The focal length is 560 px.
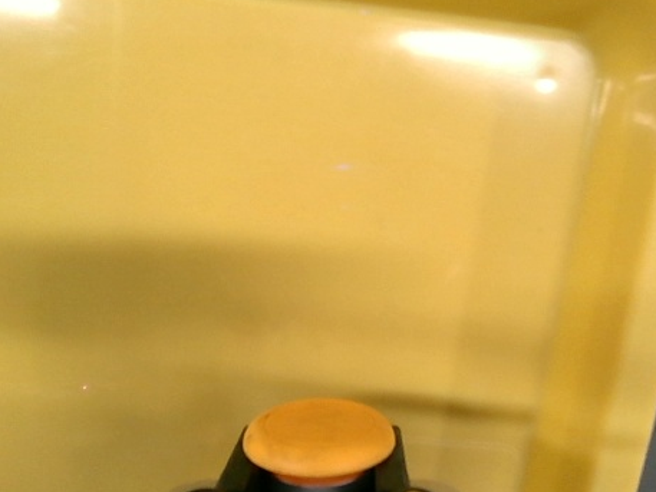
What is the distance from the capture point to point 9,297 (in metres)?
0.187

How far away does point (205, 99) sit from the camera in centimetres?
17.5

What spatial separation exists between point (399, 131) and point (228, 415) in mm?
112

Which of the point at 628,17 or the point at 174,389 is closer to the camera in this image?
the point at 628,17

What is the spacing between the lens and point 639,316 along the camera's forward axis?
0.515ft

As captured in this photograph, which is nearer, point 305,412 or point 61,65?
point 305,412

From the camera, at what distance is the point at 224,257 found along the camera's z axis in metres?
0.183

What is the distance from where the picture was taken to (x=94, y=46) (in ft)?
0.568

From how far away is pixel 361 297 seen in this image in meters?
0.184

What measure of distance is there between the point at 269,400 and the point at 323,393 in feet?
0.063

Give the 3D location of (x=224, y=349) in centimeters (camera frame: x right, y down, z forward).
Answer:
(-3.5, 3.5, 18.8)

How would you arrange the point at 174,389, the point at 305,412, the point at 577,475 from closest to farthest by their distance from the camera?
the point at 305,412 < the point at 577,475 < the point at 174,389

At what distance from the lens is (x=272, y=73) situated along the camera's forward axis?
17.3 centimetres

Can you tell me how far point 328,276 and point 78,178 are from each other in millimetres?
86

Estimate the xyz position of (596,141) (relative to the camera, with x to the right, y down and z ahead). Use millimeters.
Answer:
(84, -33, 171)

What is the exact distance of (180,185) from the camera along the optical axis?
0.589 feet

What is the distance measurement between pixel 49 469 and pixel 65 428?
1.8cm

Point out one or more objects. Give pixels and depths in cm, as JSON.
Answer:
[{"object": "yellow-capped button", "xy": [316, 442], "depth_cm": 13.4}]
